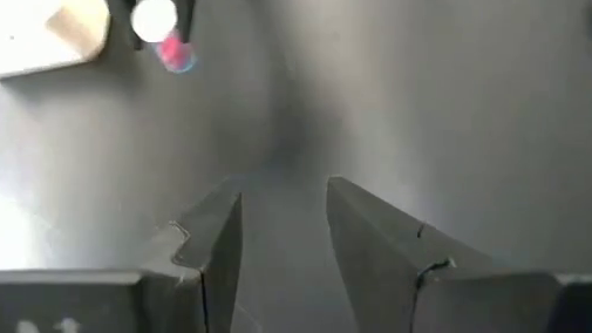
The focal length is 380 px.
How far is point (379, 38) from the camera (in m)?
0.345
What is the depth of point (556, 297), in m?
0.036
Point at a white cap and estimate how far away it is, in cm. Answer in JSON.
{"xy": [152, 15], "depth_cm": 22.1}
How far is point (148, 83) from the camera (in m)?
0.401
